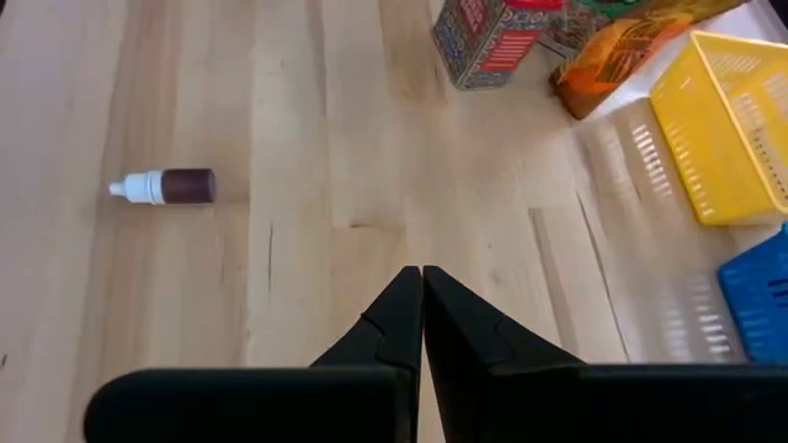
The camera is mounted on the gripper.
Work out how far the small bottle is from the camera's viewpoint.
1: 2.8 inches
2: 4.7 inches
3: 7.9 inches
4: 13.2 inches
3
Work out how far the yellow basket is from the camera's viewpoint.
1: 7.8 inches
2: 11.3 inches
3: 5.4 inches
4: 16.3 inches
2
I'd like to know the width of the small bottle.
0.6 inches
From the image, estimate how long the small bottle really is.
1: 0.2 inches
2: 1.9 inches
3: 0.4 inches
4: 0.9 inches
2
